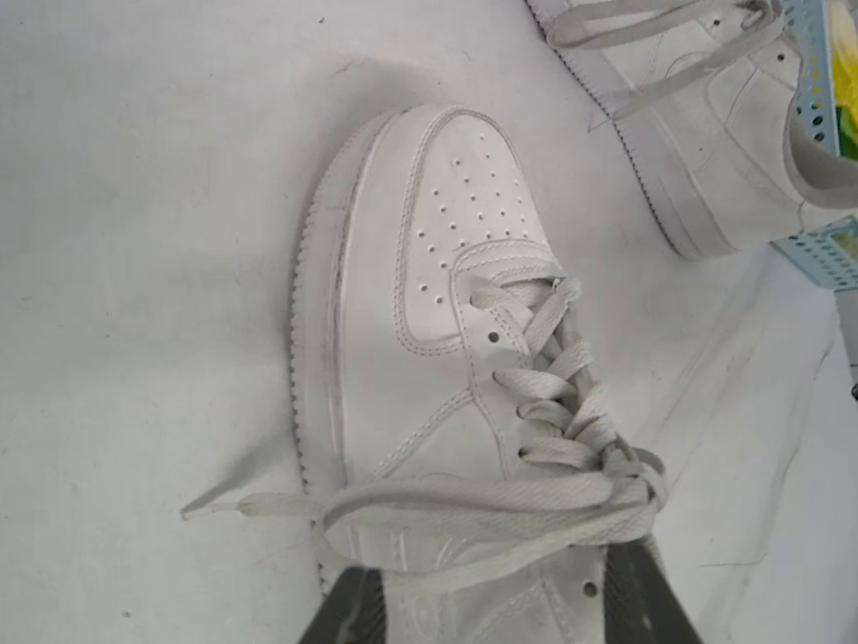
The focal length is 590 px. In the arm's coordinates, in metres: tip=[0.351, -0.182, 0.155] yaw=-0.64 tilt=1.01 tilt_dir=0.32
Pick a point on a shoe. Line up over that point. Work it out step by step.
Shoe: at (693, 64)
Going straight down, the gripper lands at: (181, 515)
Error right in the picture ≈ 0.227 m
Error up in the picture ≈ 0.214 m
Picture right, in the arm's axes = (cos(yaw), sin(yaw)) = (cos(-0.64), sin(-0.64)) = (0.802, -0.597)
Picture up, in the arm's axes = (-sin(yaw), cos(yaw)) = (0.597, 0.802)
Move = error right × picture right + error up × picture up = 0.227 × (0.802, -0.597) + 0.214 × (0.597, 0.802) = (0.310, 0.036) m
New position = tip + move = (0.351, -0.182) + (0.310, 0.036) = (0.661, -0.146) m
Length of the move = √(0.310² + 0.036²) = 0.312 m
Already lined up (within 0.02 m)? 0.312 ≥ 0.02, so no
